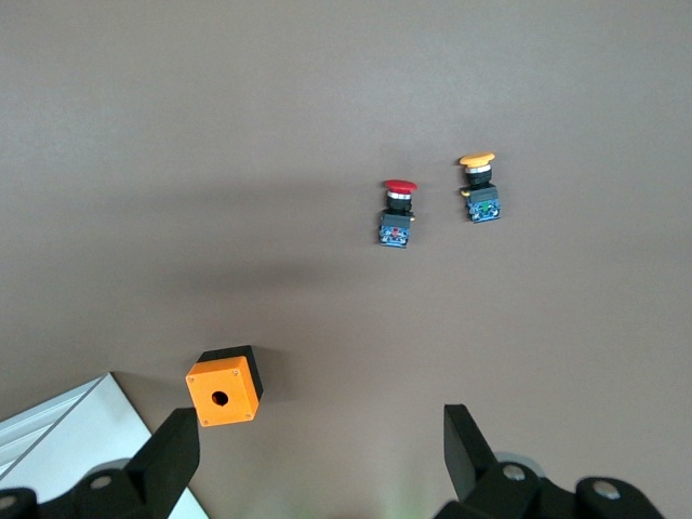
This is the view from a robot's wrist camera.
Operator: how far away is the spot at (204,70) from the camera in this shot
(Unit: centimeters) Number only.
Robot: 48.1
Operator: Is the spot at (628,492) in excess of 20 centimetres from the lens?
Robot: no
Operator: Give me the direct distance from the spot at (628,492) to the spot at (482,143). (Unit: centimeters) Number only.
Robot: 45.7
